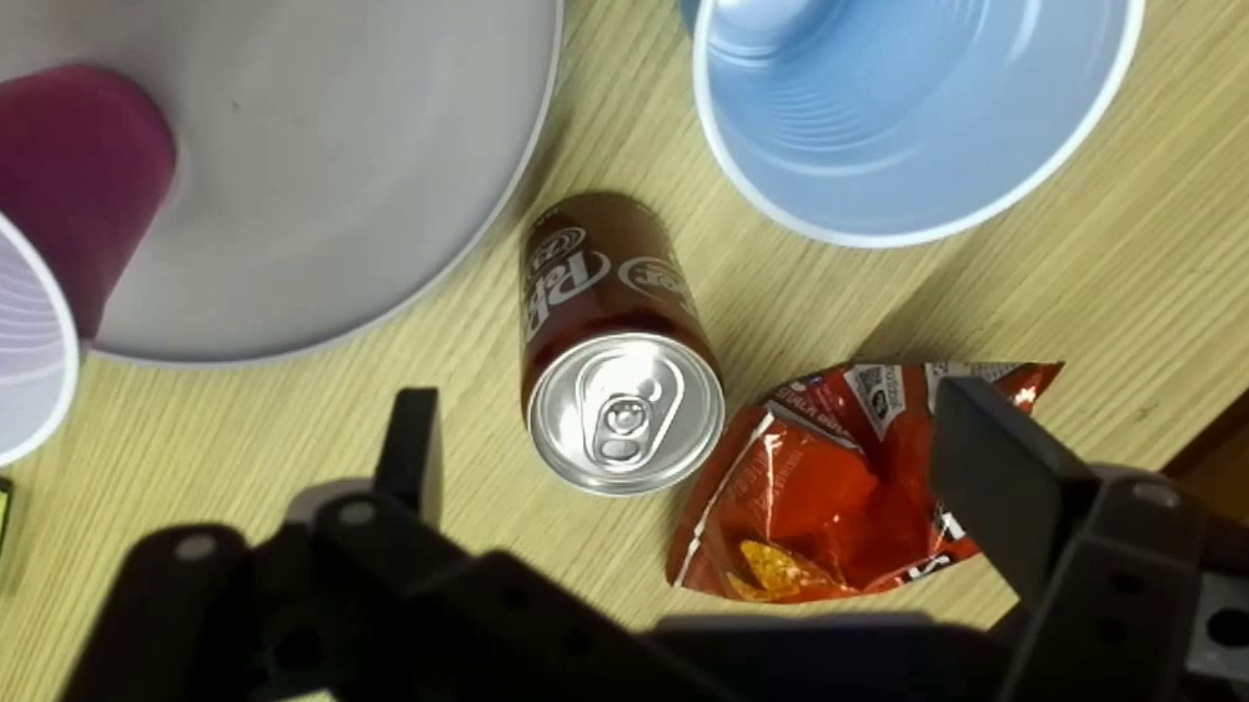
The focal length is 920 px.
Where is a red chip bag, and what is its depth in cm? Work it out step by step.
Pixel: (814, 524)
Edges: (863, 364), (863, 592)
Span in pixels = 592 - 364 = 228 px
Physical span ~ 8.5 cm
Distance from the camera = focal length * physical span / span in pixels = 920 * 8.5 / 228 = 34.3 cm
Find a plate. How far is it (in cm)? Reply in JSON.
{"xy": [326, 9], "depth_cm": 29.9}
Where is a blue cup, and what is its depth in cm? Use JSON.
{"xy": [914, 5], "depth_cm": 26.3}
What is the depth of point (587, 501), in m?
0.396
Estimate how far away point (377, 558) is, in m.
0.107
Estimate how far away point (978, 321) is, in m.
0.354
